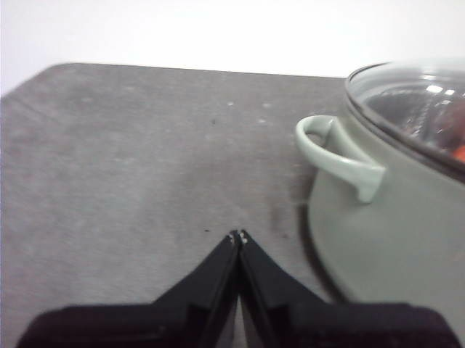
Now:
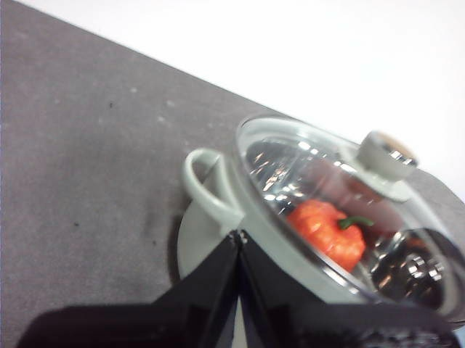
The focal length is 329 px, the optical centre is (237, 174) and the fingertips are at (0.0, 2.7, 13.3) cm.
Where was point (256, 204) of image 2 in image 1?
[399, 150]
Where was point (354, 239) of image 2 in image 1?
out of view
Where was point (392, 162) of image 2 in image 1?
out of view
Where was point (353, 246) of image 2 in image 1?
out of view
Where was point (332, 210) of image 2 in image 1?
out of view
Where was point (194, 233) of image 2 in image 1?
[327, 211]
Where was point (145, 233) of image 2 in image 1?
[274, 228]
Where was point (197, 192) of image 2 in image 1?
[320, 156]
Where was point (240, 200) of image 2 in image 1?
[374, 154]
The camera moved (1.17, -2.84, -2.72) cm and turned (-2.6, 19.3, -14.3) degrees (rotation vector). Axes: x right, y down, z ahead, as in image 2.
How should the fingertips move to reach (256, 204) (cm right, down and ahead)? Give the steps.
In image 1: (399, 150)
Lens distortion: small
With the camera's turn undone = (399, 150) rotated by (2.6, -19.3, 14.3) degrees = (281, 162)
Shift in y = 162 - 204 = -42 px
Pixels from centre = 162 - 174 = -12 px
Depth = (focal length × move down - pixels from centre × move ahead) / shift = (329 × (-2.84) - (-12) × (-2.72)) / (-42) = (-934.36 - 32.64) / (-42) = -967 / (-42) = 23.0 cm
Right of the camera = (x - centre x) × depth / focal length = (256 - 237) × 23.0 / 329 = 1.3 cm
Down from the camera = (y - centre y) × depth / focal length = (204 - 174) × 23.0 / 329 = 2.1 cm
From the fingertips = (right, down, depth) - fingertips = (1.3, 2.1, 23.0) - (0.0, 2.7, 13.3) = (1.3, -0.6, 9.7) cm
Between the fingers? no
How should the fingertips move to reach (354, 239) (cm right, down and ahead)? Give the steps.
In image 1: out of view, so can't triangulate
Depth by eye ≈ 31.6 cm
Right of the camera = (x - centre x) × depth / focal length = (354 - 237) × 31.6 / 329 = 11.2 cm
Down from the camera = (y - centre y) × depth / focal length = (239 - 174) × 31.6 / 329 = 6.2 cm
From the fingertips = (right, down, depth) - fingertips = (11.2, 6.2, 31.6) - (0.0, 2.7, 13.3) = (11.2, 3.5, 18.3) cm
Between the fingers? no
